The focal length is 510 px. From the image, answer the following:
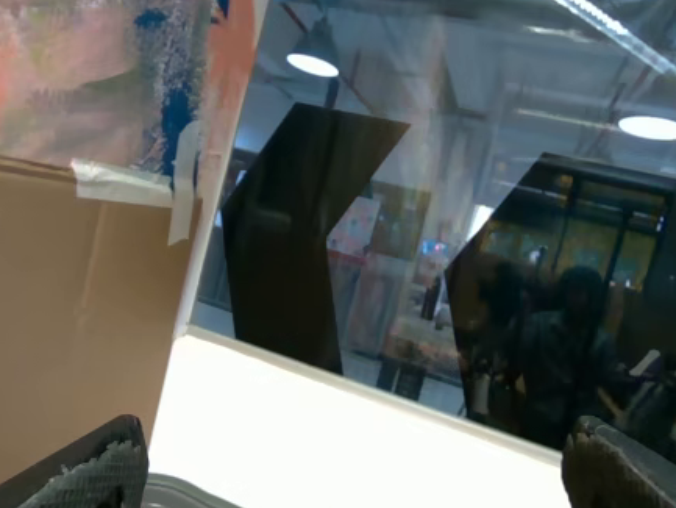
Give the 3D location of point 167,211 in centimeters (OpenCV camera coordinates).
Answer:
(-26.2, -6.5, 79.2)

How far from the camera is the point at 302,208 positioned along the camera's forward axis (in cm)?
86.8

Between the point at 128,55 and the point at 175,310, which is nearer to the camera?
the point at 128,55

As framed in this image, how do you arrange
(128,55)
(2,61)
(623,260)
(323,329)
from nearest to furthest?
(2,61) < (128,55) < (623,260) < (323,329)

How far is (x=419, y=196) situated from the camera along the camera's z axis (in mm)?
808

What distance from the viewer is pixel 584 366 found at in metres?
0.73

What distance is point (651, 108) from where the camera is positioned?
709mm

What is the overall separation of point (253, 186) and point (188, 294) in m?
0.22

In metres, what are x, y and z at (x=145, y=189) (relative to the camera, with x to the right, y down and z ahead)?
(-0.273, -0.091, 0.733)

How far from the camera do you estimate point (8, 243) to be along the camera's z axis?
1.816 ft

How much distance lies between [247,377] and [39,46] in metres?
0.56

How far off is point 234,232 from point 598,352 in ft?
2.03

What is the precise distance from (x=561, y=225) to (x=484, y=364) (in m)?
0.24

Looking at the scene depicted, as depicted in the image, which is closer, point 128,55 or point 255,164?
point 128,55

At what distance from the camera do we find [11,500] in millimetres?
64

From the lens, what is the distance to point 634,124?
71.6 cm

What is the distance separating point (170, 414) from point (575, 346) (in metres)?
0.68

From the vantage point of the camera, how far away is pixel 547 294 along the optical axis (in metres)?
0.75

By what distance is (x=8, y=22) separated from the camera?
1.657ft

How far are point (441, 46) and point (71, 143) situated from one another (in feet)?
1.80

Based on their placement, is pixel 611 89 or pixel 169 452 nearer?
pixel 611 89

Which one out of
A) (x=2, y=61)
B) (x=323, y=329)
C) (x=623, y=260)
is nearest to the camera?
(x=2, y=61)

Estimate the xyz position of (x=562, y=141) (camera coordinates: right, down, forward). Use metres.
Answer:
(0.334, -0.167, 0.745)
